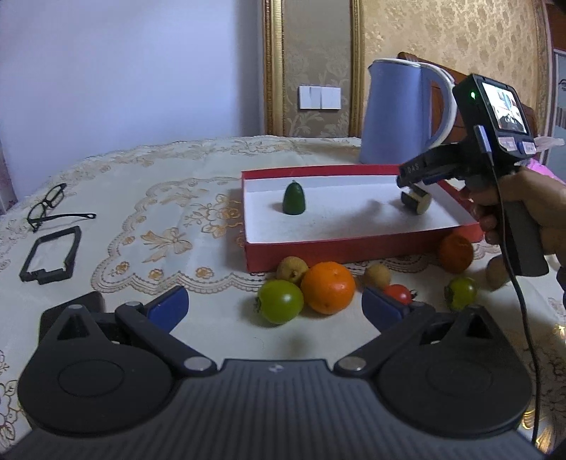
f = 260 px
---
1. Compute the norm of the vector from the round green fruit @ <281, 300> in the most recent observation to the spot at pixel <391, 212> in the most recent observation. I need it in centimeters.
About 23.1 centimetres
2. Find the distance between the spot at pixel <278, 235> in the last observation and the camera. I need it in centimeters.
About 30.0 centimetres
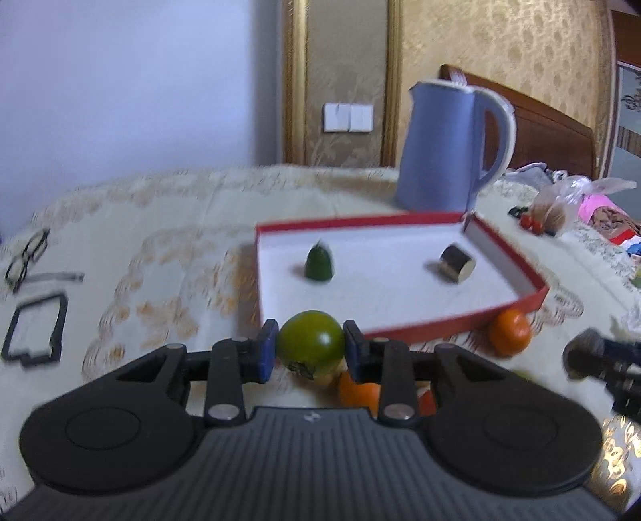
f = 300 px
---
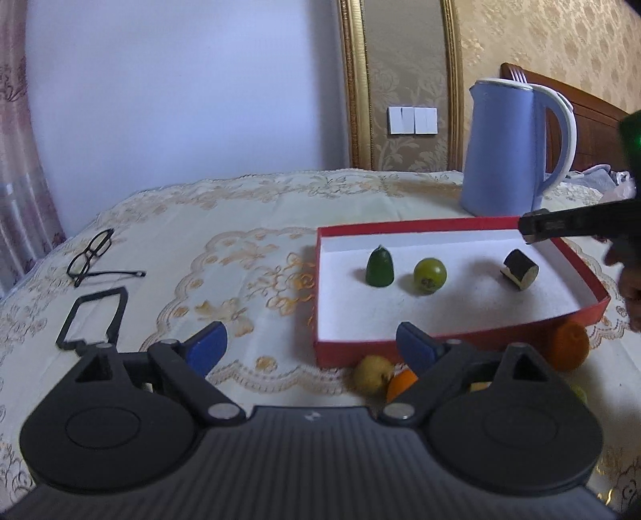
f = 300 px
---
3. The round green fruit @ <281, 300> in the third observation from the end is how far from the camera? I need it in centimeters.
About 18.7 centimetres
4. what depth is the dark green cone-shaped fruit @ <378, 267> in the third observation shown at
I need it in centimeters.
About 29.9 centimetres
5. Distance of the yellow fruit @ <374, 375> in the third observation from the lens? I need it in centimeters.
About 19.1 centimetres
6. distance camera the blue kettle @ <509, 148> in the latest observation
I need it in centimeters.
About 35.4 centimetres
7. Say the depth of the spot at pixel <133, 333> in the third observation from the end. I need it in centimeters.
About 7.1 centimetres
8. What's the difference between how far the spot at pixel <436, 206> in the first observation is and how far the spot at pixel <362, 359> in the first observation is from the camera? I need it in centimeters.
About 29.6 centimetres
